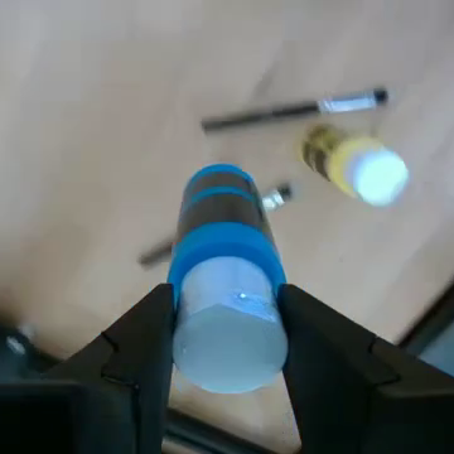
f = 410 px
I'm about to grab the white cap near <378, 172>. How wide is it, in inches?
Around 1.1in across.

